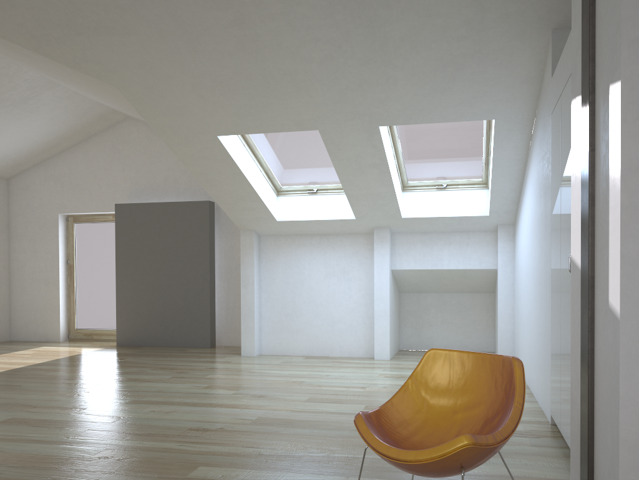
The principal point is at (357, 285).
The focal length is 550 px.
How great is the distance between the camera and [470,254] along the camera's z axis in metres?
7.11

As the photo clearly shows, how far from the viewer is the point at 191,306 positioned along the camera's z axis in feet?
27.9

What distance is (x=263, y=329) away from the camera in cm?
770

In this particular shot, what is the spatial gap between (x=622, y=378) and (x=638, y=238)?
396mm

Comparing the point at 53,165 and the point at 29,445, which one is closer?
the point at 29,445

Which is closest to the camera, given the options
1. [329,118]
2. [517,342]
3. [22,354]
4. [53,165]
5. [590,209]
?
[590,209]

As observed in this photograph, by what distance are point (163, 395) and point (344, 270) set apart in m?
3.12

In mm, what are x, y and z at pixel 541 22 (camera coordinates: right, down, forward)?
(1307, -1865, 3931)

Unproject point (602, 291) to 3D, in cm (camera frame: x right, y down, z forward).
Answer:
(78, 2, 177)

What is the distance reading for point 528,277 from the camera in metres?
5.40

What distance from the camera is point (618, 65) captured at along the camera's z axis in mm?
1578

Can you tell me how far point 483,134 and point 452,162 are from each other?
24.0 inches

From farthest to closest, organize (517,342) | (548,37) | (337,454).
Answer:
(517,342)
(548,37)
(337,454)

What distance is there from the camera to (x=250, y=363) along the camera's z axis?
6938mm

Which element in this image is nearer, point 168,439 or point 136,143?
point 168,439

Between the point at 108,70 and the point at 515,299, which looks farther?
the point at 515,299

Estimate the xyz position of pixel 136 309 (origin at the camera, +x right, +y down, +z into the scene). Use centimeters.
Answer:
(-347, 37, 868)

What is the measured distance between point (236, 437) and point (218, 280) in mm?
5308

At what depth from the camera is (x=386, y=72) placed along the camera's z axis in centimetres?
451

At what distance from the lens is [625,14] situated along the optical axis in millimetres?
1548

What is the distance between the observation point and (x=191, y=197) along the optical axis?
8.80m

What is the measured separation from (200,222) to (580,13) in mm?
7093

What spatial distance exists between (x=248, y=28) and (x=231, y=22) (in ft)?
0.42
